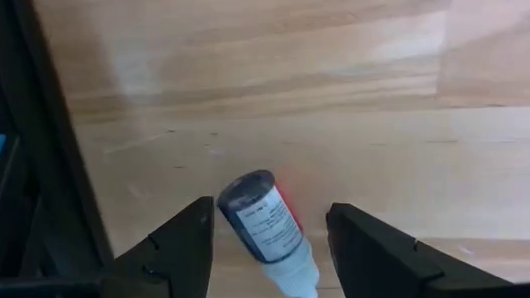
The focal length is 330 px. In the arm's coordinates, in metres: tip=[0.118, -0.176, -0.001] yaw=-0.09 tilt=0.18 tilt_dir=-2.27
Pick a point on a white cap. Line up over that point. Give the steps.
White cap: pixel (294, 273)
Where the gripper would land: (274, 213)
Gap right in the image ≈ 0.008 m
Gap up in the image ≈ -0.017 m
Image right, in the arm's axes = (cos(yaw), sin(yaw)) = (cos(-0.09), sin(-0.09)) = (0.996, -0.090)
Image up, in the arm's axes = (-sin(yaw), cos(yaw)) = (0.090, 0.996)
Move = gap right * image right + gap up * image up = 0.008 * (0.996, -0.090) + (-0.017) * (0.090, 0.996) = (0.006, -0.018) m
New position = tip + move = (0.118, -0.176) + (0.006, -0.018) = (0.124, -0.194) m
Length of the move = sqrt(0.006^2 + (-0.018)^2) = 0.019 m
Already lined up (within 0.02 m)? 0.019 < 0.02, so yes
